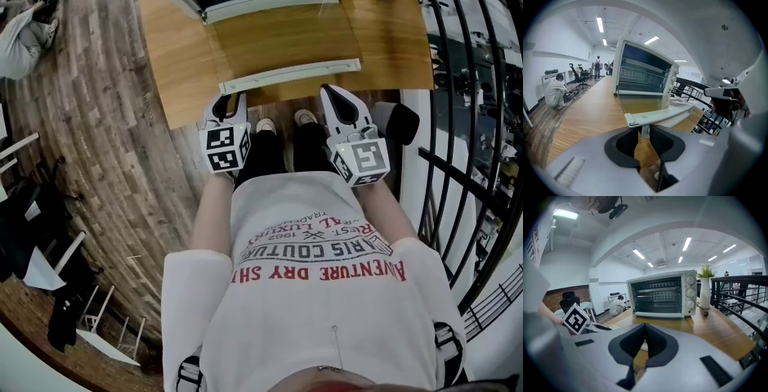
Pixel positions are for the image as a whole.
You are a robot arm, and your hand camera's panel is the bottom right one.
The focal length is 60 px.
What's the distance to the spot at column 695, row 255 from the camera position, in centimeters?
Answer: 357.2 cm
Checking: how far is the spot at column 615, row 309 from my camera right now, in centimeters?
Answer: 184.4 cm
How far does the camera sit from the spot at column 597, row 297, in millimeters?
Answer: 2217 mm
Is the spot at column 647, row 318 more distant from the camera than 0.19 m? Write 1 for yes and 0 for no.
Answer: 1
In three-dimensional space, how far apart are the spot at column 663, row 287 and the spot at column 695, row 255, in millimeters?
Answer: 6330 mm
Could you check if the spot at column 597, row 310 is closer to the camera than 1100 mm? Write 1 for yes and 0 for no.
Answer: 0
